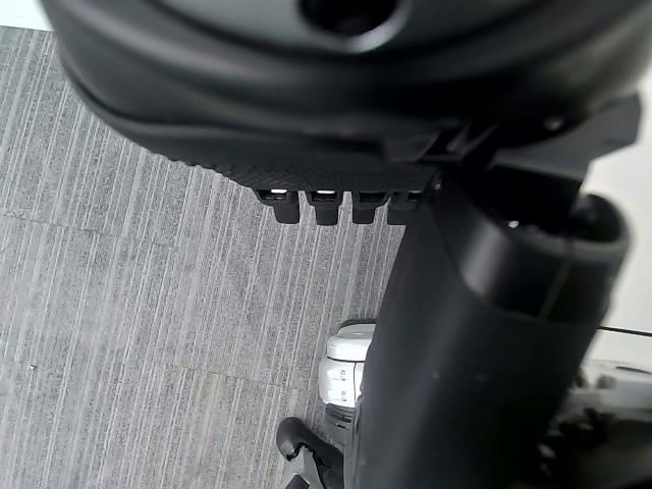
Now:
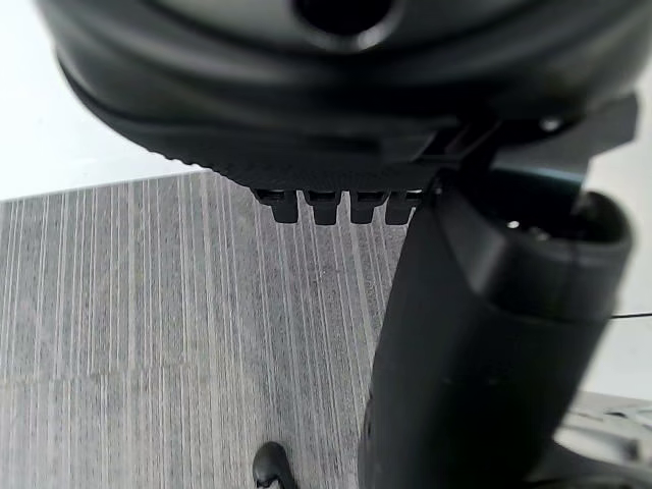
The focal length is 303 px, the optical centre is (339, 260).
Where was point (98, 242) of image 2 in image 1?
hidden
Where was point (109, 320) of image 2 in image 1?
[114, 182]
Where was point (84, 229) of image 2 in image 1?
hidden
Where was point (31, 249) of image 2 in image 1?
[54, 88]
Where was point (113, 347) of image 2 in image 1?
[112, 209]
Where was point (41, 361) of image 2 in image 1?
[41, 199]
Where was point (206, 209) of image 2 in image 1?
hidden
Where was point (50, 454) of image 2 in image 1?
[31, 286]
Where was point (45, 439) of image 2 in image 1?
[29, 272]
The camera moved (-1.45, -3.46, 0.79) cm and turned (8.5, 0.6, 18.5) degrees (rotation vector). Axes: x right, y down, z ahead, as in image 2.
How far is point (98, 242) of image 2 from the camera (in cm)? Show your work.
Match in image 1: hidden, so can't triangulate
Estimated depth ≈ 65.1 cm
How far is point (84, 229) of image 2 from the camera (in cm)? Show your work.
Match in image 1: hidden, so can't triangulate
Estimated depth ≈ 65.8 cm
